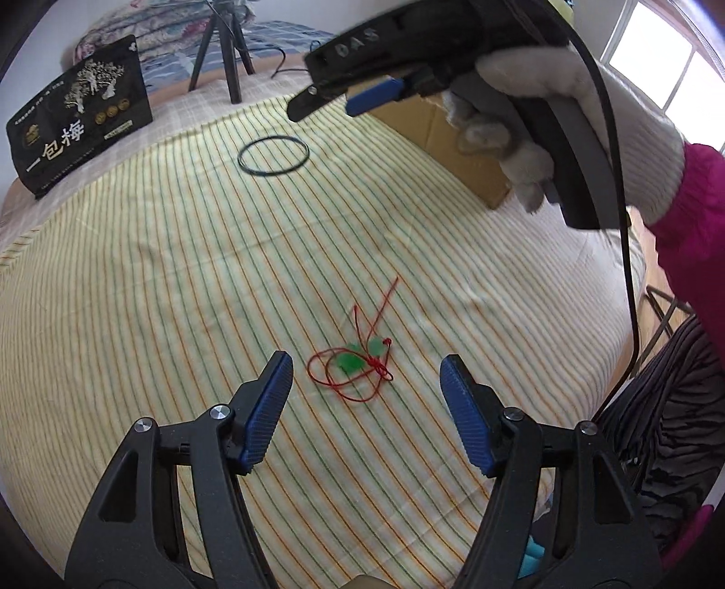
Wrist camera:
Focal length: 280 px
Query: Estimate how far from the lens the yellow striped cloth at (158, 271) is. Answer in cm. Roughly is fine.
Result: ~16 cm
Query: Say how far the yellow striped cloth at (158, 271) is from the spot at pixel (292, 99). Answer in cm. Roughly is fine.
Result: ~15 cm
Query: Looking at this photo, would you say the spot at pixel (486, 87) is nearer to the camera than the spot at pixel (448, 212)? Answer yes or no.
Result: Yes
Query: How much further away from here is the spot at pixel (144, 195) than the spot at pixel (144, 366) in cm? Roughly is fine.
Result: ~6 cm
